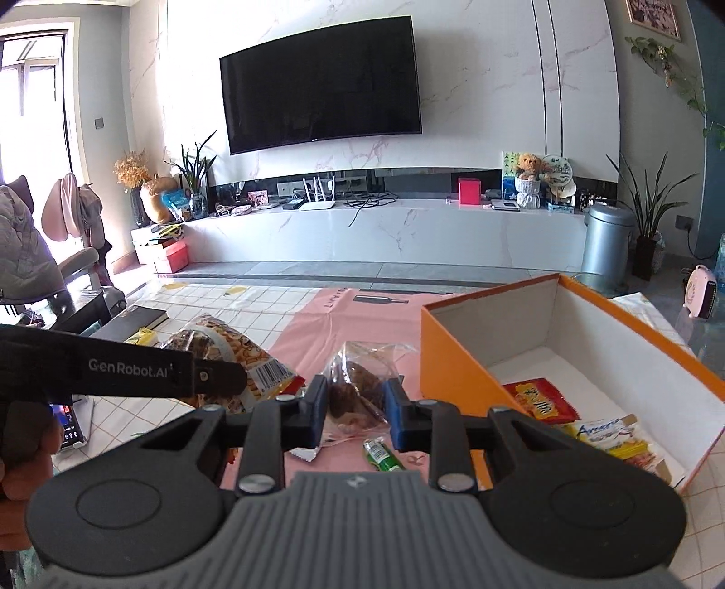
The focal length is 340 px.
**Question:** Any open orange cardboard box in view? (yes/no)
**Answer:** Yes

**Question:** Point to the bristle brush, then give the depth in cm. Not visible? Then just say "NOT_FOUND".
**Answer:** NOT_FOUND

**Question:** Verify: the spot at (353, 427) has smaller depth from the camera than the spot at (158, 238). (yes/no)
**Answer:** Yes

